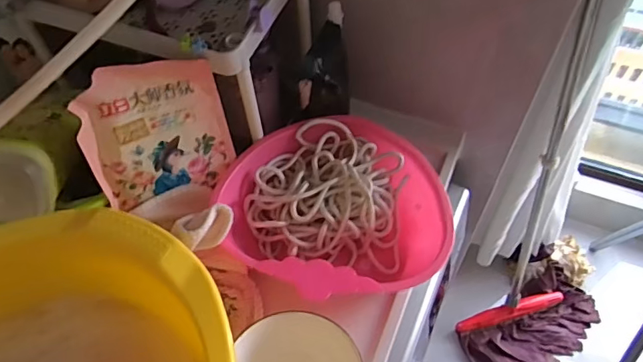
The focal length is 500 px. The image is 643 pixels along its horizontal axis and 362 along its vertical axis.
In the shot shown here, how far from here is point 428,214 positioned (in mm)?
613

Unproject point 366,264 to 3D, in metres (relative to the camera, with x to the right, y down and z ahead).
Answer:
(0.058, 0.107, 0.622)

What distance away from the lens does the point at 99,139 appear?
1.809 ft

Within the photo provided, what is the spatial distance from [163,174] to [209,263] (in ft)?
0.396

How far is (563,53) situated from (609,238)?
1000 mm

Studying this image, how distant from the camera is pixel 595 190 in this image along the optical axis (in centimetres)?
176.8

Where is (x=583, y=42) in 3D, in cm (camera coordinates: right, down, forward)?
(50.7, -26.6, 96.5)

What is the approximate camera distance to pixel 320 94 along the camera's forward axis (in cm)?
65.1

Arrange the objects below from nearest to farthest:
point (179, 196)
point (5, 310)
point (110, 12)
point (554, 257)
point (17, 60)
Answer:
point (110, 12), point (5, 310), point (179, 196), point (17, 60), point (554, 257)

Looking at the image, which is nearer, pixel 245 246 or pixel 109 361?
pixel 109 361

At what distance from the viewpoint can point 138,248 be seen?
0.438 meters

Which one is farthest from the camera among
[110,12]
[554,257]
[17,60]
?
[554,257]

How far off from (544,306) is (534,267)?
127 millimetres

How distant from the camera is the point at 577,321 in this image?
5.117 feet

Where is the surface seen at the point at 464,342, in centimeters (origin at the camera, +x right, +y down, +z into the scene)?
(44.6, 50.5, 151.1)

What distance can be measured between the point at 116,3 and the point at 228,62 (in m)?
0.267

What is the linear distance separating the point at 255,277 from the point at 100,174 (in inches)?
8.38

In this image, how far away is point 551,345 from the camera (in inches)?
59.60

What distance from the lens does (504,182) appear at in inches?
52.60

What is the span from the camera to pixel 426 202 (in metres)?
0.624

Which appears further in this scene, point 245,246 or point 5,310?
point 245,246

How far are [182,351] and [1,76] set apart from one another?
1.535 ft

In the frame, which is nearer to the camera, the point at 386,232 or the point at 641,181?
the point at 386,232
